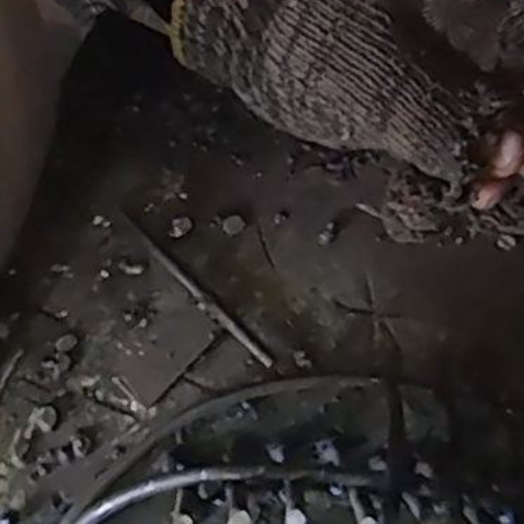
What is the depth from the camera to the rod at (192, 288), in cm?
32.3
